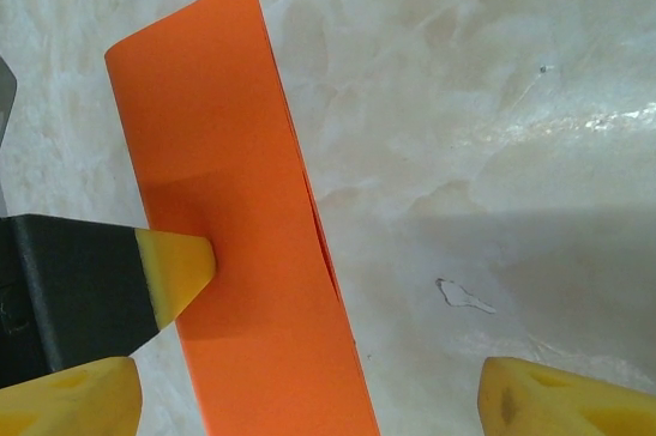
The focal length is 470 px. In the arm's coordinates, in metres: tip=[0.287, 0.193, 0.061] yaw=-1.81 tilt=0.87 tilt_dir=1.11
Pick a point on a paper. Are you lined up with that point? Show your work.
Paper: pixel (259, 306)
Going straight down, the gripper lands at: (454, 300)
Offset right in the picture ≈ -0.078 m
Offset up in the picture ≈ -0.030 m
Picture right, in the arm's axes = (cos(yaw), sin(yaw)) = (cos(-1.81), sin(-1.81)) = (-0.237, -0.972)
Picture up, in the arm's axes = (-sin(yaw), cos(yaw)) = (0.972, -0.237)
Move = offset right × picture right + offset up × picture up = -0.078 × (-0.237, -0.972) + (-0.030) × (0.972, -0.237) = (-0.011, 0.083) m
Target = tip + move = (0.287, 0.193) + (-0.011, 0.083) = (0.276, 0.276) m
Length of the move = √((-0.011)² + 0.083²) = 0.084 m
Lined up (within 0.02 m)? 0.084 ≥ 0.02, so no
